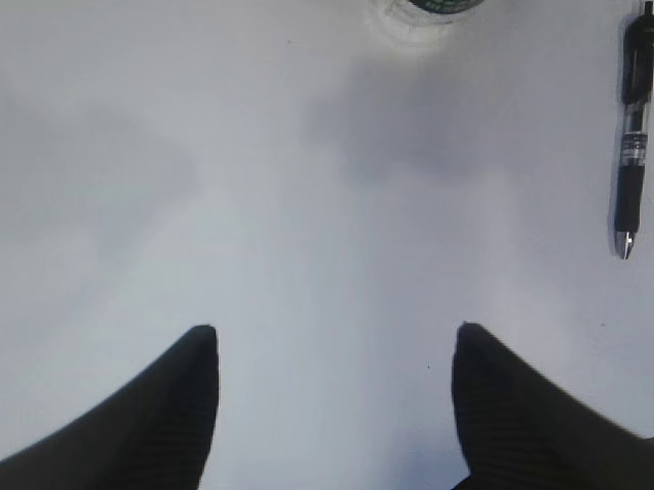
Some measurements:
Q1. Distance from the jaw tips to the pen near (634, 134) along the approach axis? Roughly is fine. Don't use digits.
A1. nineteen centimetres

Q2. Please say if the pen near (634, 134) is on the left or right of the tool.
A2. right

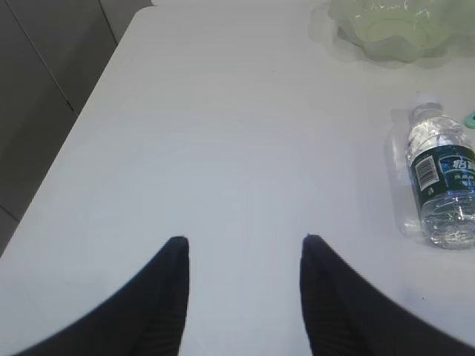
Q3. Distance from the jaw tips to the bottle near (439, 182) along the approach axis? Roughly is fine. Don't use digits.
A3. twenty-one centimetres

Q4. Please say if the bottle near (439, 182) is on the left or right of the tool.
A4. right

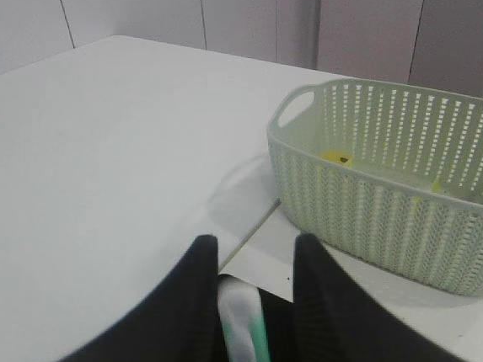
Q5. Distance from the jaw tips to the basket near (383, 220) along the approach axis? Roughly is fine. Don't use digits.
A5. fifteen centimetres

Q6. Please say if the basket near (383, 220) is on the left or right of the tool.
A6. right

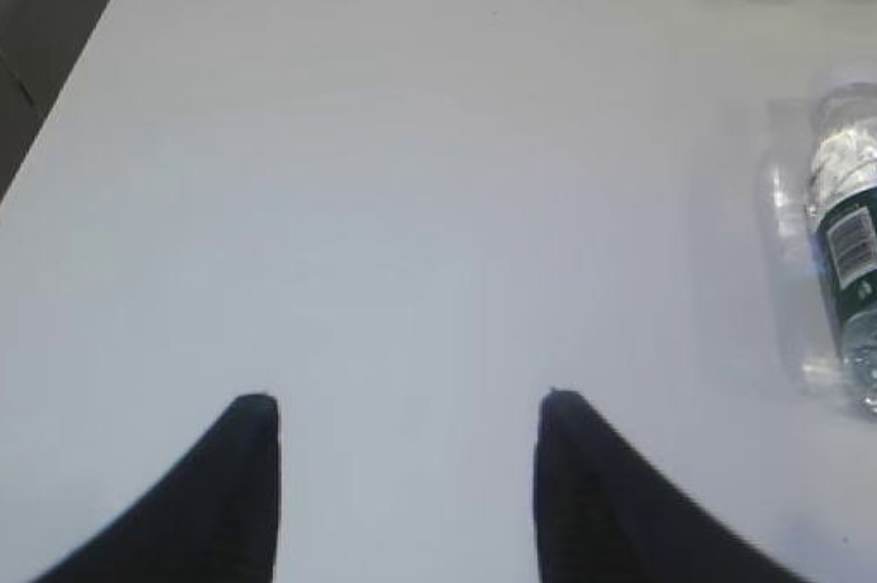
Q7. Distance from the jaw tips to the bottle near (874, 278) along the approach axis? Roughly is fine. Don't use digits.
A7. twenty-one centimetres

Q8. Please say if the bottle near (874, 278) is on the left or right of the tool.
A8. right

